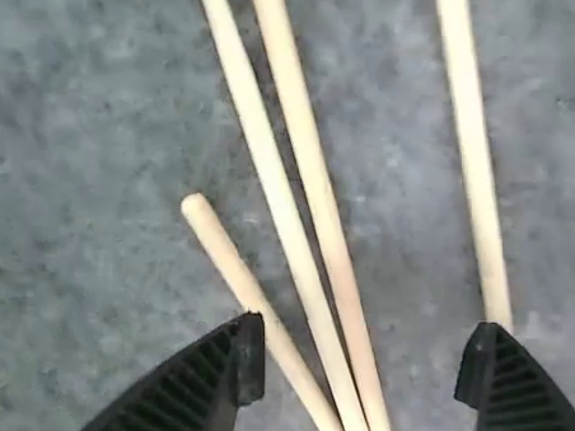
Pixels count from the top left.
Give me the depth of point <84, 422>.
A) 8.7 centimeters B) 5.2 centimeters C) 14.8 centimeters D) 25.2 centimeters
C) 14.8 centimeters
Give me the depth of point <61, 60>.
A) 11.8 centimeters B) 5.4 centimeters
A) 11.8 centimeters
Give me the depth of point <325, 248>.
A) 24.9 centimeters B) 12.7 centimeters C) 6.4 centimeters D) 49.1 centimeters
B) 12.7 centimeters
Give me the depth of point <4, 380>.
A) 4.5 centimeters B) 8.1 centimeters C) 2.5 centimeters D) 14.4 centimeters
D) 14.4 centimeters
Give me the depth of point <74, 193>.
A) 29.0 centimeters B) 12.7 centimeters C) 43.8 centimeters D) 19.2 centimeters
B) 12.7 centimeters
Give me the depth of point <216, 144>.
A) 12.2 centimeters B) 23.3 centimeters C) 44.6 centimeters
A) 12.2 centimeters
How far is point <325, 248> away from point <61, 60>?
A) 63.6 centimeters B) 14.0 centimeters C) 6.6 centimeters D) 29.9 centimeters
C) 6.6 centimeters
